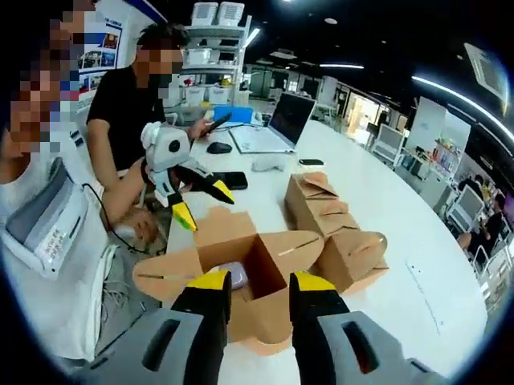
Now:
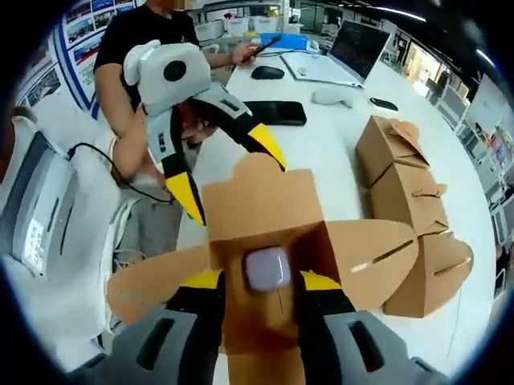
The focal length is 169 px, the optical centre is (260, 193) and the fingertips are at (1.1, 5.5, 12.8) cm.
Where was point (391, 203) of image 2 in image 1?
[307, 225]
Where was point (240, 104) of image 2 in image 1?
[206, 170]
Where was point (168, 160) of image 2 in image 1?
[171, 196]
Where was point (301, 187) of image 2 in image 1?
[242, 218]
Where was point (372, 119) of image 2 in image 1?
[291, 177]
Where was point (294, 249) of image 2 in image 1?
[245, 262]
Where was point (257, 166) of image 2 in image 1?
[219, 208]
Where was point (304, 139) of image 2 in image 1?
[246, 197]
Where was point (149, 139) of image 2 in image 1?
[156, 185]
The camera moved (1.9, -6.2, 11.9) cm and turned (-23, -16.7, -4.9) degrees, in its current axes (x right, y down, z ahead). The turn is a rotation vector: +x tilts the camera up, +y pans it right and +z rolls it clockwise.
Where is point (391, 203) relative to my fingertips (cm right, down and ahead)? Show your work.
Same point in image 1: (307, 225)
Lens distortion: large, but it mostly cancels out here
Without the rotation = (307, 225) rotated by (23, 16.7, 4.9) degrees = (367, 162)
Parallax in y = 162 − 203 = -41 px
Pixels from centre = 162 − 193 = -31 px
Depth = (focal length × move down − pixels from centre × move ahead) ÷ parallax = (169 × (-6.2) − (-31) × 11.9) ÷ (-41) = (-1047.8 − (-368.9)) ÷ (-41) = -678.9 ÷ (-41) = 16.6 cm
Right of the camera ≈ 16.6 cm
Down from the camera ≈ 1.2 cm
Offset = (right, down, depth) − fingertips = (16.6, 1.2, 16.6) − (1.1, 5.5, 12.8) = (15.5, -4.3, 3.8) cm
Between the fingers? no
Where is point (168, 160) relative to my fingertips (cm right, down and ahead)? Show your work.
Same point in image 1: (171, 196)
Lens distortion: large, but it mostly cancels out here
Without the rotation = (171, 196) rotated by (23, 16.7, 4.9) degrees = (226, 122)
Parallax in x = 226 − 168 = 58 px
Pixels from centre = 226 − 260 = -34 px
Depth = (focal length × move right − pixels from centre × move ahead) ÷ parallax = (169 × 1.9 − (-34) × 11.9) ÷ 58 = (321.1 − (-404.6)) ÷ 58 = 725.7 ÷ 58 = 12.5 cm
Right of the camera ≈ -7.7 cm
Down from the camera ≈ -2.8 cm
Offset = (right, down, depth) − fingertips = (-7.7, -2.8, 12.5) − (1.1, 5.5, 12.8) = (-8.8, -8.3, -0.3) cm
Between the fingers? no
